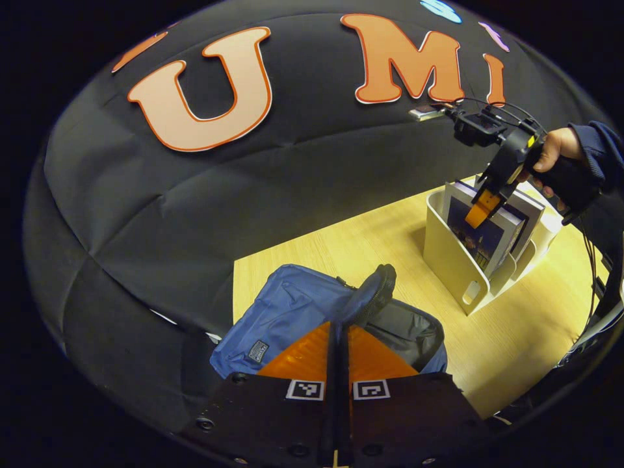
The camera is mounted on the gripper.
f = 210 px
<question>From where this photo was taken, how far away is the spot at <210, 162>?</question>
<answer>42.6 cm</answer>
<question>For the spot at <233, 116> and the spot at <493, 221>, how much farther from the camera is the first?</question>
<answer>11.4 cm</answer>
<question>I'm wondering how far the spot at <197, 175> is from the spot at <286, 222>.</question>
<answer>31.0 cm</answer>
